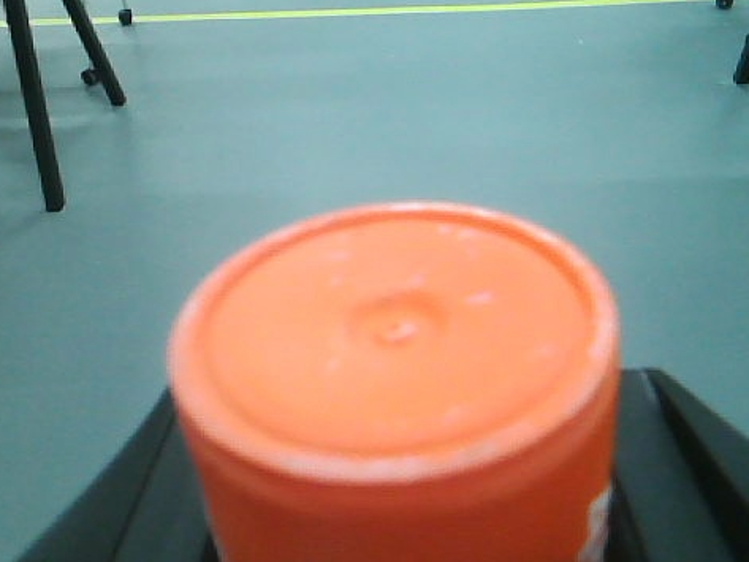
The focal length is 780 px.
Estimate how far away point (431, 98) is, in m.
2.274
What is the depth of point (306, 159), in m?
2.052
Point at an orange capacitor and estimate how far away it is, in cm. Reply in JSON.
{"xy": [395, 380], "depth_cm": 7.3}
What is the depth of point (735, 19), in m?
2.601
